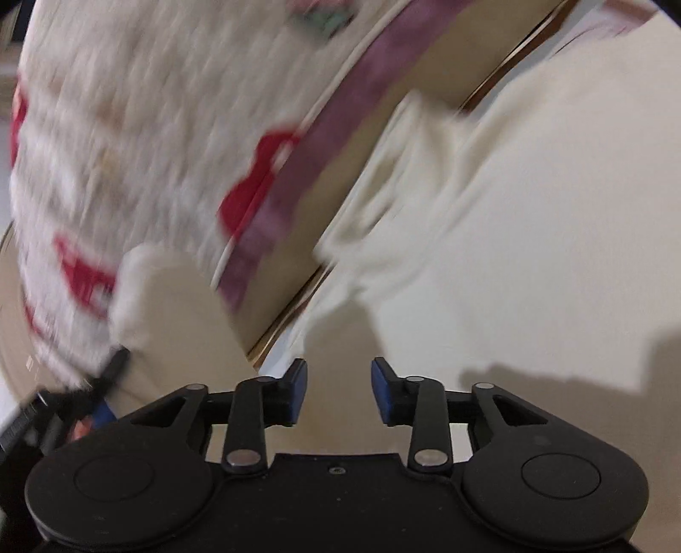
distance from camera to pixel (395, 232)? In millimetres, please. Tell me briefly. The depth is 303 millimeters.
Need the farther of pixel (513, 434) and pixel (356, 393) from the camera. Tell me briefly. Pixel (356, 393) is farther.
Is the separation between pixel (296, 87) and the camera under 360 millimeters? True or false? true
